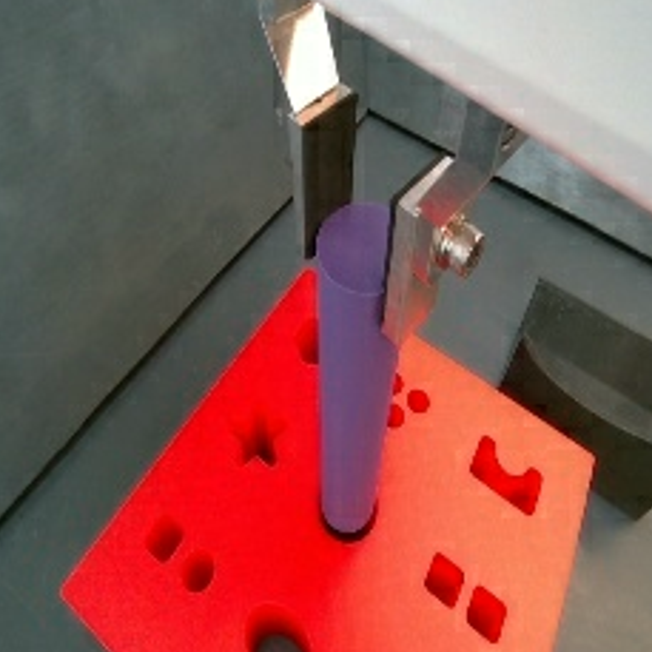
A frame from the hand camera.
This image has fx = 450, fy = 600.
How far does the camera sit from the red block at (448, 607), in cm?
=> 23.7 centimeters.
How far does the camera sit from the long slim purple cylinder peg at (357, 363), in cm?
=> 16.3 centimeters.
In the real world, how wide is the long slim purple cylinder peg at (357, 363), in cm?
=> 2.7 centimeters.
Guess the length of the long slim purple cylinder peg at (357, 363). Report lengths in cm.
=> 14.1 centimeters.
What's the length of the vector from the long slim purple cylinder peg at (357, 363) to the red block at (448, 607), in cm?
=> 13.3 centimeters.
